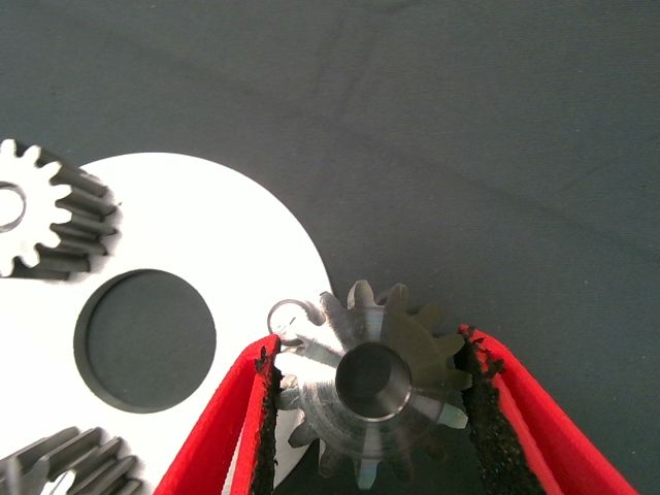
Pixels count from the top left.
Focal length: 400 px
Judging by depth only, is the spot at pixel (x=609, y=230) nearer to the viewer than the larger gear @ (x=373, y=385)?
nope
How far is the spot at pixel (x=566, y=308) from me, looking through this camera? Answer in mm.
The spot at pixel (x=566, y=308) sits about 159 mm away.
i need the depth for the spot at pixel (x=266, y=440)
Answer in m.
0.072 m or so.
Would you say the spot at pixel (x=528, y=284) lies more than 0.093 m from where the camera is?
yep
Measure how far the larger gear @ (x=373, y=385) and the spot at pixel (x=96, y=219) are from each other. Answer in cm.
It comes to 11.5 cm.
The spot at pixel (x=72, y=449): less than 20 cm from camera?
yep
